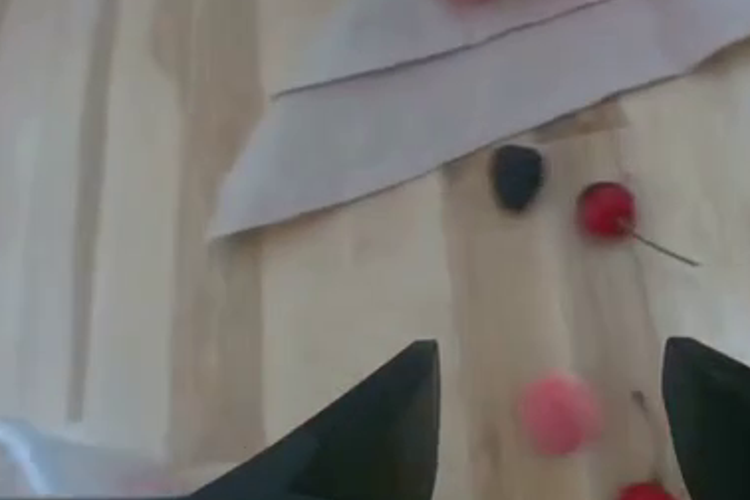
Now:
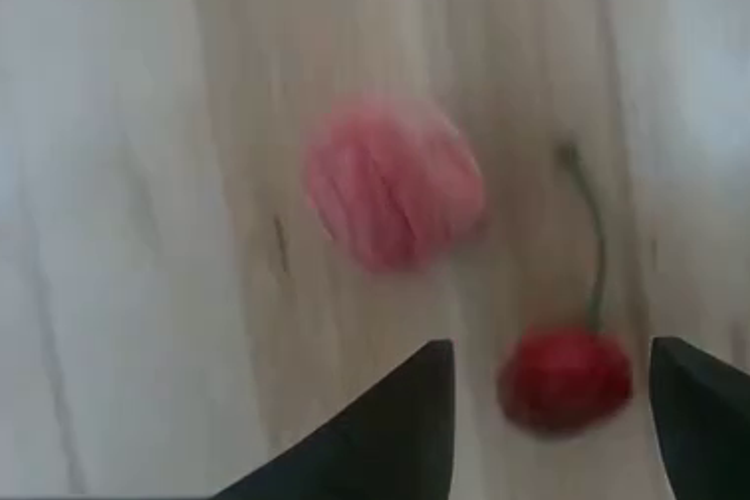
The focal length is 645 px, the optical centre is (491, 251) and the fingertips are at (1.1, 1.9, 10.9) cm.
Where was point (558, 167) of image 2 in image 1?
[633, 400]
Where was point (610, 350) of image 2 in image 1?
[666, 496]
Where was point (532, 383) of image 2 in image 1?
out of view
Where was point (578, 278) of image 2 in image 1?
[645, 456]
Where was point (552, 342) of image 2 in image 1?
[635, 492]
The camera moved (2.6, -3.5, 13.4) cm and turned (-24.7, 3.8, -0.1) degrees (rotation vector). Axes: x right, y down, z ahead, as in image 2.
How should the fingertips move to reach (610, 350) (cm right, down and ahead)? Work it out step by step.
Same point in image 1: (666, 496)
Lens distortion: small
Without the rotation = (666, 496) rotated by (24.7, -3.8, 0.1) degrees = (611, 206)
Disparity in y = 206 − 350 = -144 px
Pixels from centre = 206 − 251 = -45 px
Depth = (focal length × move down − pixels from centre × move ahead) / disparity = (645 × (-3.5) − (-45) × 13.4) / (-144) = (-2257.5 − (-603)) / (-144) = -1654.5 / (-144) = 11.5 cm
Right of the camera = (x − centre x) × depth / focal length = (610 − 491) × 11.5 / 645 = 2.1 cm
Down from the camera = (y − centre y) × depth / focal length = (350 − 251) × 11.5 / 645 = 1.8 cm
Offset = (right, down, depth) − fingertips = (2.1, 1.8, 11.5) − (1.1, 1.9, 10.9) = (1.0, -0.1, 0.6) cm
Is that point where the fingertips would close? maybe
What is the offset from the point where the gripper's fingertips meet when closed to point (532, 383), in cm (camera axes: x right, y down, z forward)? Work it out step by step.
Same point in image 1: out of view, so can't triangulate
Depth ≈ 11.2 cm
Right of the camera = (x − centre x) × depth / focal length = (532 − 491) × 11.2 / 645 = 0.7 cm
Down from the camera = (y − centre y) × depth / focal length = (383 − 251) × 11.2 / 645 = 2.3 cm
Offset = (right, down, depth) − fingertips = (0.7, 2.3, 11.2) − (1.1, 1.9, 10.9) = (-0.4, 0.4, 0.3) cm
Is that point where the fingertips would close? yes
